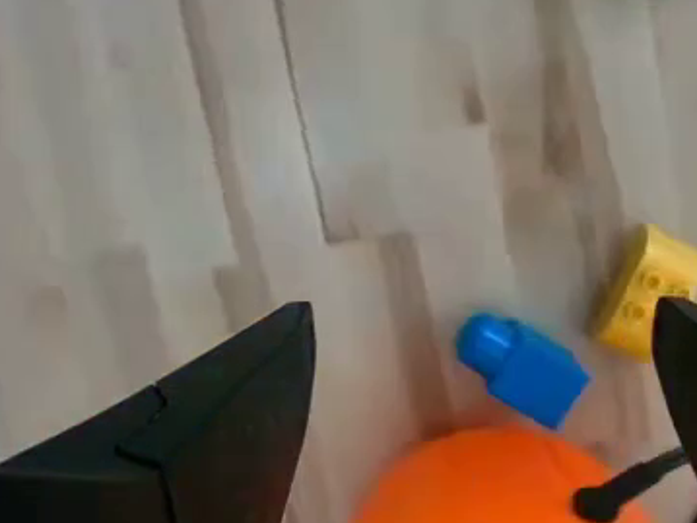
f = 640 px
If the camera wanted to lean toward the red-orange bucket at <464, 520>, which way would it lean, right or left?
Right

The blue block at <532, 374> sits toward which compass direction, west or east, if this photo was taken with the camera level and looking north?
East

